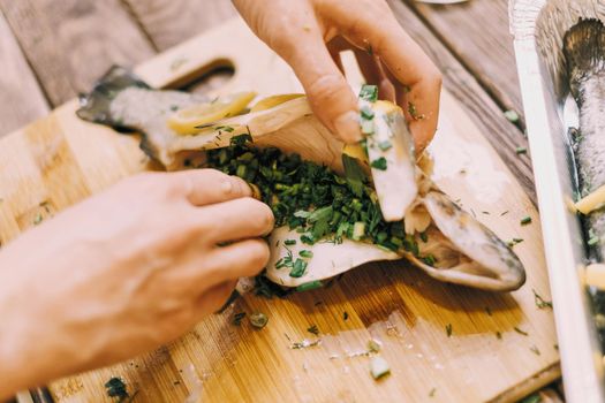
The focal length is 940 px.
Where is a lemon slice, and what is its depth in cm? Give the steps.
Pixel: (209, 112)
Endpoints: (169, 127), (255, 96)
Apparent size = sqrt((255 - 169)^2 + (127 - 96)^2) = 91 px
Physical size ≈ 4.8 cm
Depth = focal length * physical size / apparent size = 940 * 4.8 / 91 = 49.6 cm
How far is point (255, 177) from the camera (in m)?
0.485
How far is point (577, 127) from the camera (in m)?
0.482
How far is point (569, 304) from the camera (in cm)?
41.2
